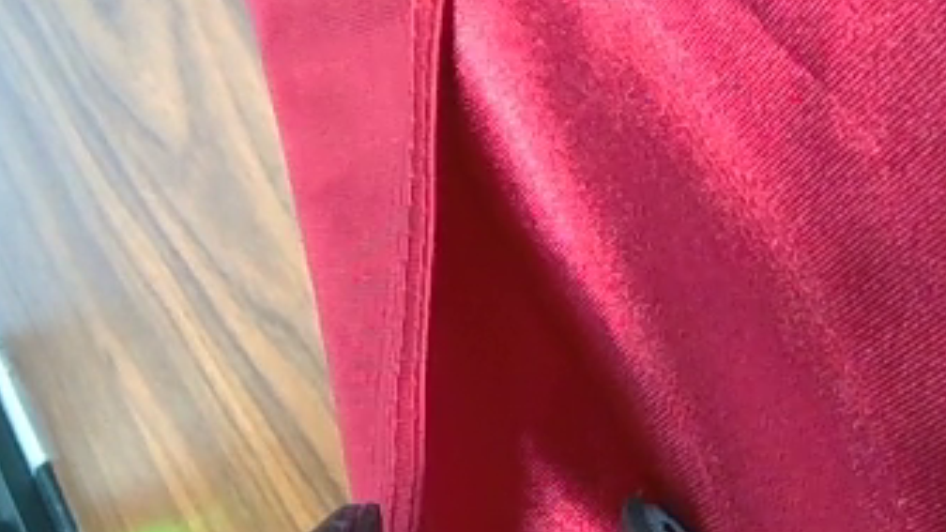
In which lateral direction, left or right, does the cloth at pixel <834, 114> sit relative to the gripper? Right.
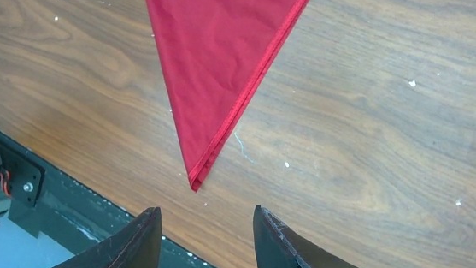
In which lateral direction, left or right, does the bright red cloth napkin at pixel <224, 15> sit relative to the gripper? Right.
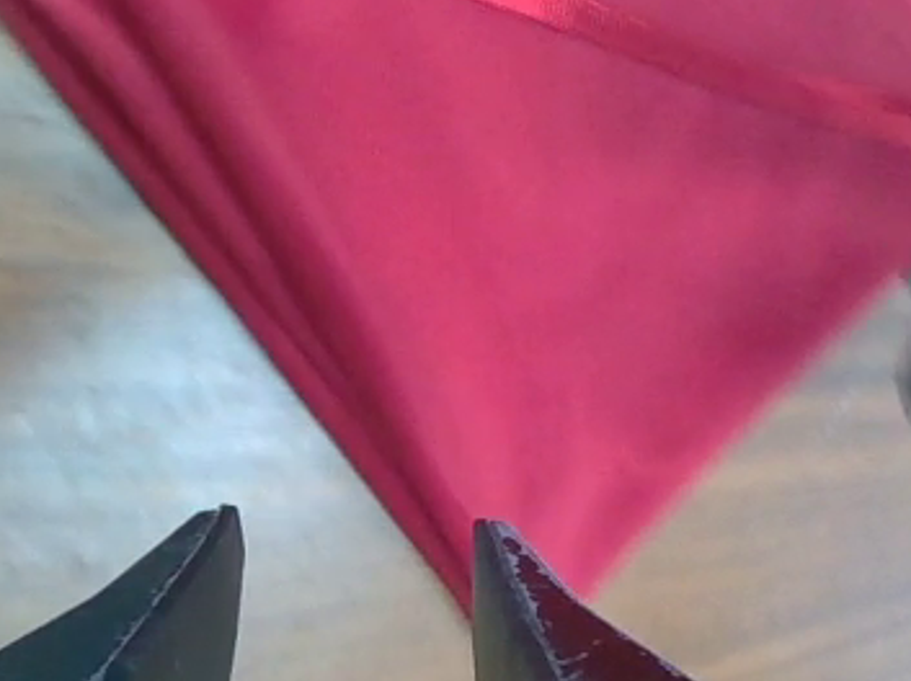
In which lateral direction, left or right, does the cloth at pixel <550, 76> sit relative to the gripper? Right.
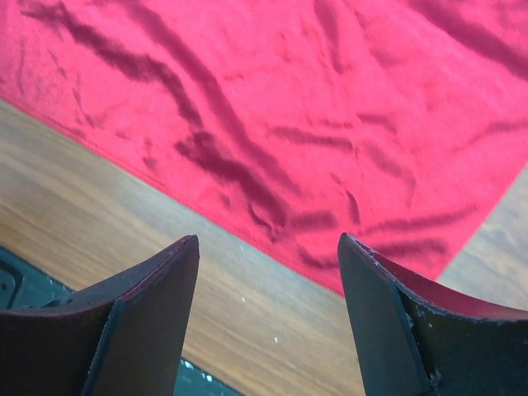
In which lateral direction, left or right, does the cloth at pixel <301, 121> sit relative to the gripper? Right.
